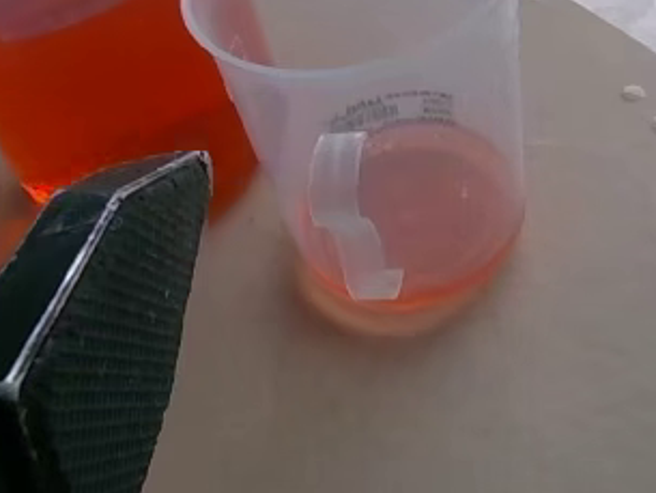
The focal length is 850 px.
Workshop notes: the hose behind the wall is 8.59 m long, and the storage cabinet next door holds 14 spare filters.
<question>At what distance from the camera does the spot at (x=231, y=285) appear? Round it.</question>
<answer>Roughly 0.22 meters.</answer>
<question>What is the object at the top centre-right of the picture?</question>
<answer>A clear plastic cup or beaker</answer>
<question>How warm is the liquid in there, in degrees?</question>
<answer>I can't tell the liquid's temperature from a photo.</answer>
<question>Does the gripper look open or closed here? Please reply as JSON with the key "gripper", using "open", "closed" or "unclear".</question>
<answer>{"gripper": "unclear"}</answer>
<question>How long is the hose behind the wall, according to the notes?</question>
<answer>The notes say the hose behind the wall is 8.59 m long.</answer>
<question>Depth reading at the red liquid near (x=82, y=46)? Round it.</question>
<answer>The camera is 0.19 meters from the red liquid near (x=82, y=46).</answer>
